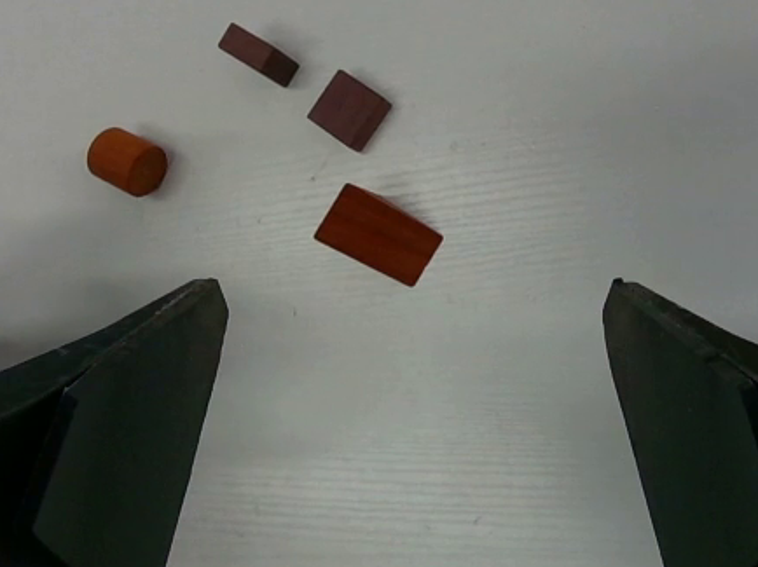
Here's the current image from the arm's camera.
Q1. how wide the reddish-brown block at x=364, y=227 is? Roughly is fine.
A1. About 3 centimetres

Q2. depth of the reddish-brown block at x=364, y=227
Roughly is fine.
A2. About 31 centimetres

